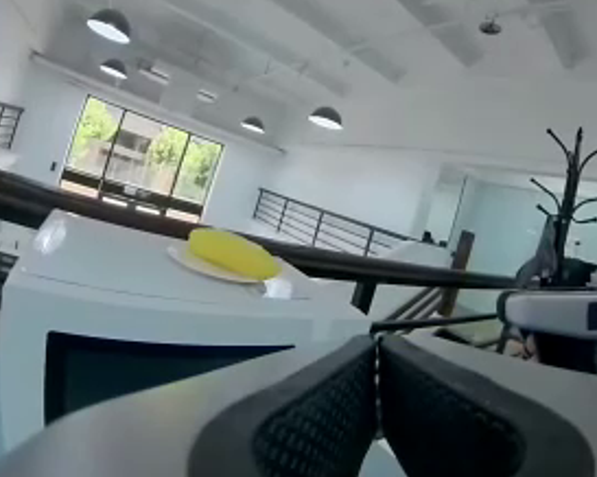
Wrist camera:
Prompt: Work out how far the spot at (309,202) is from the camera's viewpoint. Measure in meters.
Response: Roughly 6.46 m

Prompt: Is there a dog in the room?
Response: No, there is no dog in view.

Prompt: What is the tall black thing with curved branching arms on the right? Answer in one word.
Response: Rack

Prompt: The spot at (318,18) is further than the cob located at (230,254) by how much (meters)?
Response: Roughly 3.62 m

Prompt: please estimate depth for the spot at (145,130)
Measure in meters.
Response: Roughly 6.80 m

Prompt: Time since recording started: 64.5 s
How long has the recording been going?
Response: The recording has been going for 64.5 seconds.

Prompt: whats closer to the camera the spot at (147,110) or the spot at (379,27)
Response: The spot at (379,27)

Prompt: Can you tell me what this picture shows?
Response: A tilted view past dark gripper fingers shows a white box-like appliance with a yellow object on a plate on top, in a bright room with railings, hanging lamps and a large window.

